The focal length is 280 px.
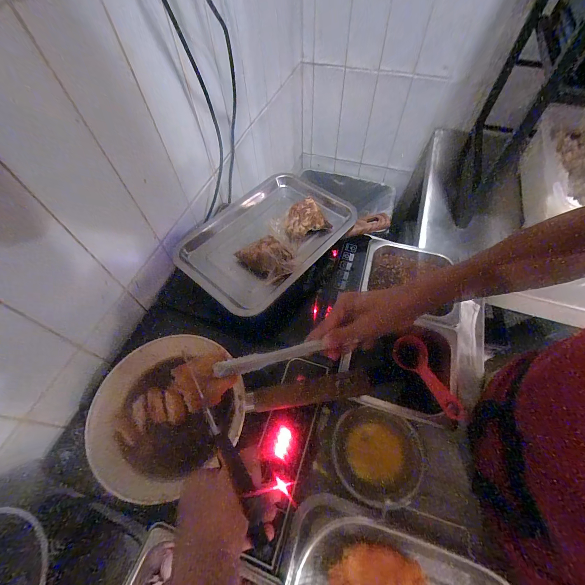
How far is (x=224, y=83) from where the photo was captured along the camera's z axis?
528 mm

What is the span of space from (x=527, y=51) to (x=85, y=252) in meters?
0.97

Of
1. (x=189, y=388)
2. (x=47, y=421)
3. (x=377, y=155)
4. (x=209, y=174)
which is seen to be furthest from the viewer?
(x=377, y=155)

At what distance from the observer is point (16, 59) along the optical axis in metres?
0.27

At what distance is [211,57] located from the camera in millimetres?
490

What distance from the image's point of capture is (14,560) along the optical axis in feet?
1.04

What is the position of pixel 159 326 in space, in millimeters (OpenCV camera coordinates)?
(-236, 60, 504)

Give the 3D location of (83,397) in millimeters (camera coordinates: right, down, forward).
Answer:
(-310, 156, 422)

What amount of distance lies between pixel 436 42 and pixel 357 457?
98.4 cm

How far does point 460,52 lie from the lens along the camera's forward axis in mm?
745

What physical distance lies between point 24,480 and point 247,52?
115.6 cm

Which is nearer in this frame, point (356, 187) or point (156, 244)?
point (156, 244)

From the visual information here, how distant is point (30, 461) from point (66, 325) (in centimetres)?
18.0

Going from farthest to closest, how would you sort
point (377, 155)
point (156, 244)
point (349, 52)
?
point (377, 155) > point (349, 52) > point (156, 244)

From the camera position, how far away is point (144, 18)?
0.37 metres

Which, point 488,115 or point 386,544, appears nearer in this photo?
point 386,544

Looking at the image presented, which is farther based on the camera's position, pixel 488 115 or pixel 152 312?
pixel 488 115

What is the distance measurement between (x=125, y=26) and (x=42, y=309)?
1.259 ft

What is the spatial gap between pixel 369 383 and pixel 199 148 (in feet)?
1.75

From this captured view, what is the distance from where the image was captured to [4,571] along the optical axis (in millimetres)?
309

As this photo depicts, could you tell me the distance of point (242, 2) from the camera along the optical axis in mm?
688

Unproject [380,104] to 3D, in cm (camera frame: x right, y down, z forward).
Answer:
(26.9, -57.6, 87.2)

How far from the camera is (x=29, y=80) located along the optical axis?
287mm
